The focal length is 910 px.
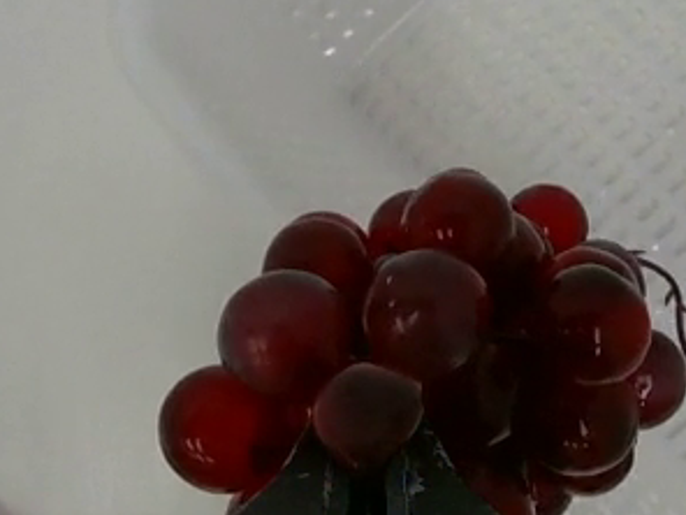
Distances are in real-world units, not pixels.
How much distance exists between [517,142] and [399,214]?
207 mm

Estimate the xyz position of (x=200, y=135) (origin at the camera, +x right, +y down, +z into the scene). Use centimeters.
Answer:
(-4.4, -3.7, 28.6)

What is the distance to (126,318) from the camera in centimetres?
40.1

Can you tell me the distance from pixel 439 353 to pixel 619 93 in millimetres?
245

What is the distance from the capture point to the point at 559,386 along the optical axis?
14.6 centimetres

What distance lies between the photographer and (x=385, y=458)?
0.115 metres

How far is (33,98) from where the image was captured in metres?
0.428

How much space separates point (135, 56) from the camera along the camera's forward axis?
0.966 feet

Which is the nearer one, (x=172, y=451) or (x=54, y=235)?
(x=172, y=451)

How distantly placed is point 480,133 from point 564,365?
0.745 ft

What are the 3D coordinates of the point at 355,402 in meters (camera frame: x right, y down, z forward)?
(0.002, 0.019, 0.120)

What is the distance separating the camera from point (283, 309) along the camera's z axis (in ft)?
0.443

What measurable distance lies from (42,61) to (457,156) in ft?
0.662

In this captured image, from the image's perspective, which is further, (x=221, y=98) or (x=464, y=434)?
(x=221, y=98)

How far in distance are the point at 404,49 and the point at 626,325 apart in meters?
0.251

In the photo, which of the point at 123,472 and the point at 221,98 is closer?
the point at 221,98

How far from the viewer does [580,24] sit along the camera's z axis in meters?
0.355

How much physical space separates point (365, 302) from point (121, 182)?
11.32 inches

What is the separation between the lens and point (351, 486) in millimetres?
107

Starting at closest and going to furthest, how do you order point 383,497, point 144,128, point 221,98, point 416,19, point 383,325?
point 383,497, point 383,325, point 221,98, point 416,19, point 144,128

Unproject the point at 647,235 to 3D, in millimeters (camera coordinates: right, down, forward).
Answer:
(115, -8, 338)

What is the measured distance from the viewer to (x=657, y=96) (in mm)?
344

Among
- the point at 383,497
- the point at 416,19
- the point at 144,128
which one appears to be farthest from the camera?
the point at 144,128
